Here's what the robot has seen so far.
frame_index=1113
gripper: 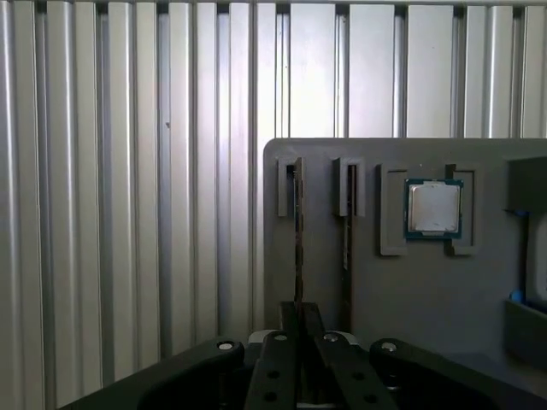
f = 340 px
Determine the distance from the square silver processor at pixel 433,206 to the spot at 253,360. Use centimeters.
approx 15.3cm
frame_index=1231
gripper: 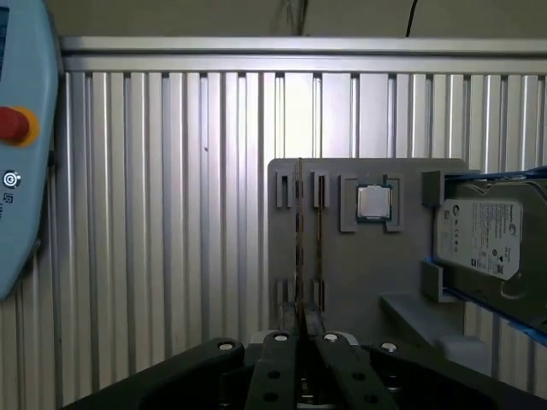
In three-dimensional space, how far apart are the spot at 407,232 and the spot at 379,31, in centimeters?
That's roughly 21.3cm.
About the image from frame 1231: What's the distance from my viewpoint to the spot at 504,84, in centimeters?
About 35.5cm from the camera.
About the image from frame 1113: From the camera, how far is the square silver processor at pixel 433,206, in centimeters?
The depth is 20.7cm.
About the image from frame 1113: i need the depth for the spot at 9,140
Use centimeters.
Close to 22.1cm.
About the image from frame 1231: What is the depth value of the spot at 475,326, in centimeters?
Approximately 36.2cm.
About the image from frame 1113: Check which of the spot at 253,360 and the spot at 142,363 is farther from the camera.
I think the spot at 142,363.
